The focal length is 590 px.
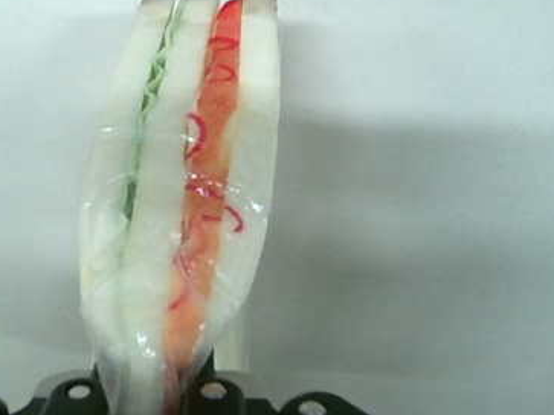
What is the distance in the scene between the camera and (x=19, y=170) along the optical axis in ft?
0.817

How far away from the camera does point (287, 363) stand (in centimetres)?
28.6

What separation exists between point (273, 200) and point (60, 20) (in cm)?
11.8

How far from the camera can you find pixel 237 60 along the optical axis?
160mm

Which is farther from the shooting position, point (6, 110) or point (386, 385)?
point (386, 385)

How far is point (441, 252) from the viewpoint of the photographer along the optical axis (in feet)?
0.898

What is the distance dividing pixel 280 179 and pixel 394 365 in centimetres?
10.5

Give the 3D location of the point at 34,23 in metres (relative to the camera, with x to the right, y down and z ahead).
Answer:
(-0.100, -0.076, 0.230)

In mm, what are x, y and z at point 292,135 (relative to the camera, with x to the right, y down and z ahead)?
(6, -31, 253)

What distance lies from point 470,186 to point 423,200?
2.1 cm

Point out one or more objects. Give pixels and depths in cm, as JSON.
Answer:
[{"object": "smooth cream tray", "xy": [479, 89], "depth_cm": 25.2}, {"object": "plastic-wrapped wedge sandwich", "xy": [183, 240], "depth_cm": 13.5}]

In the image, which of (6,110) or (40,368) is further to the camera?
(40,368)

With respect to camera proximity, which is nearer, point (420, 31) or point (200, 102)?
point (200, 102)

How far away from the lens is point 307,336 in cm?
28.2

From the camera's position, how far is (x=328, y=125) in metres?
0.252

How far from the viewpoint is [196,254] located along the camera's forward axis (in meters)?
0.134

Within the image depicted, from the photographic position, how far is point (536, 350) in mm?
292

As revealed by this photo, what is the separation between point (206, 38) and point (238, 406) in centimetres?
10.0
